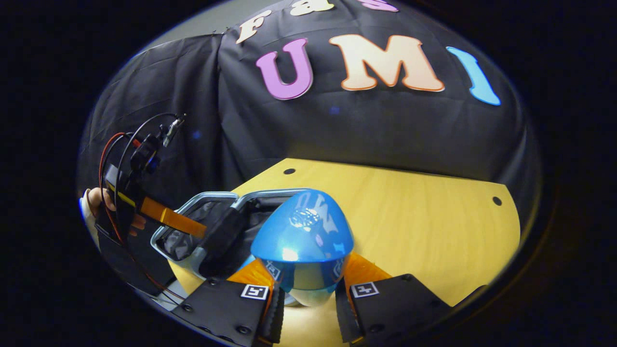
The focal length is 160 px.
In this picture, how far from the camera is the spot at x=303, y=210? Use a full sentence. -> The picture puts the spot at x=303, y=210 at a depth of 8.0 cm.
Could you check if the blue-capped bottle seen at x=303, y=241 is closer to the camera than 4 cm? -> No.
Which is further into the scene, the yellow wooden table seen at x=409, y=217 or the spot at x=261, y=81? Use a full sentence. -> Between the yellow wooden table seen at x=409, y=217 and the spot at x=261, y=81, the one lying at greater depth is the spot at x=261, y=81.
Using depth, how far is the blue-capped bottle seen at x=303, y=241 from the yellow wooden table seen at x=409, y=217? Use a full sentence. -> The yellow wooden table seen at x=409, y=217 lies at a distance from the blue-capped bottle seen at x=303, y=241 of about 38.3 cm.
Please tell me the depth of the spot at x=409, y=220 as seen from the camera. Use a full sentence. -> From the lens, the spot at x=409, y=220 is about 32.2 cm away.
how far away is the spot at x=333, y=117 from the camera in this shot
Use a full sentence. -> The spot at x=333, y=117 appears at a camera distance of 55.5 cm.
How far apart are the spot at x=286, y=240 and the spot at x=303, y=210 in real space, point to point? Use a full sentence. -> The real-world distance between the spot at x=286, y=240 and the spot at x=303, y=210 is approximately 2.1 cm.
